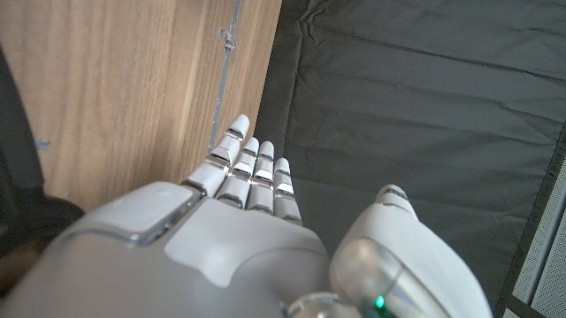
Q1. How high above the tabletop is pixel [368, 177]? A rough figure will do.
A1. Approximately 14 inches.

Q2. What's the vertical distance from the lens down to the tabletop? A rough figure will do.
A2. Approximately 5 inches.

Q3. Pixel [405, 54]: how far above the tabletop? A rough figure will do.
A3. Approximately 14 inches.

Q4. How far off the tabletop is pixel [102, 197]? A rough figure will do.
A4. Approximately 0 inches.

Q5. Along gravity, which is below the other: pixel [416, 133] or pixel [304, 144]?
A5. Pixel [304, 144].

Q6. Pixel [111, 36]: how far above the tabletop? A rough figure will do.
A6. Approximately 0 inches.

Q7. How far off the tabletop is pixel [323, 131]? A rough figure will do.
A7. Approximately 8 inches.

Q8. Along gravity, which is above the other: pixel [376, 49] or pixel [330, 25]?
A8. Pixel [376, 49].

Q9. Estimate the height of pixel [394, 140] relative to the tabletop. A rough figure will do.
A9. Approximately 16 inches.

